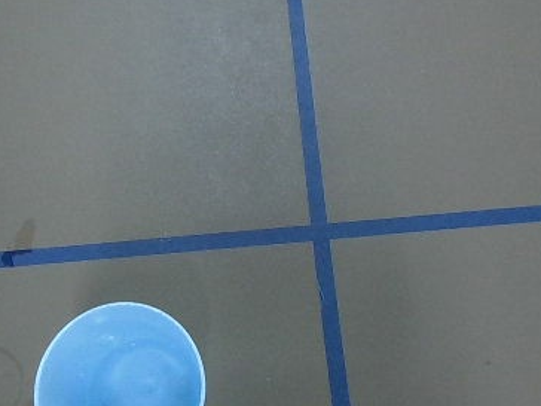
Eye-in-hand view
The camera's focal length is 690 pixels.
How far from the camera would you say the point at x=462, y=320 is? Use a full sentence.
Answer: The distance from the camera to the point at x=462, y=320 is 40.0 cm.
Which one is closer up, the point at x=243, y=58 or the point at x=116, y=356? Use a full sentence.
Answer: Between the point at x=243, y=58 and the point at x=116, y=356, the one more in the foreground is the point at x=116, y=356.
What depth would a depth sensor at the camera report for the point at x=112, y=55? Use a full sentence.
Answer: Looking through the camera, the point at x=112, y=55 is about 45.3 cm away.
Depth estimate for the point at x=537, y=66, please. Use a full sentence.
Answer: From the lens, the point at x=537, y=66 is about 45.0 cm away.
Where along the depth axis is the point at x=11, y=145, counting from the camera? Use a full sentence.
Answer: Looking through the camera, the point at x=11, y=145 is about 43.3 cm away.
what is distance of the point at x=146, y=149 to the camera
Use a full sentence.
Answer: The distance from the camera to the point at x=146, y=149 is 43.2 cm.
